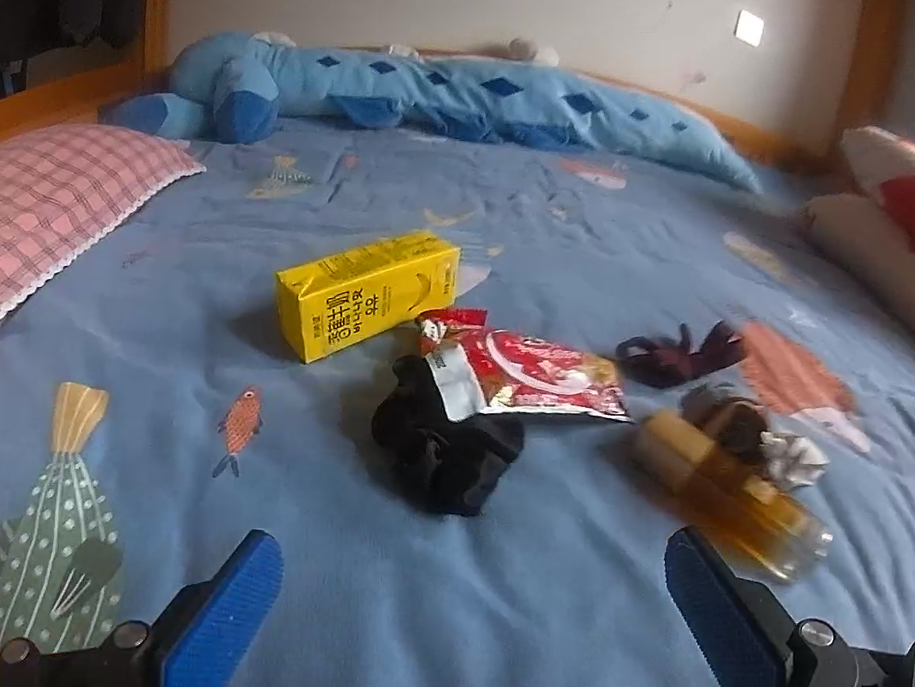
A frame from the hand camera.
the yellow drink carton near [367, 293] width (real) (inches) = 2.3
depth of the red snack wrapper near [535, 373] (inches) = 9.7
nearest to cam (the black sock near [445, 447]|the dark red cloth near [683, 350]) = black sock
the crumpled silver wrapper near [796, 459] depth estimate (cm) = 21.4
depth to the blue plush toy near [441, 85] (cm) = 83.1
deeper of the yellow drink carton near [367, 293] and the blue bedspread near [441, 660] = yellow drink carton
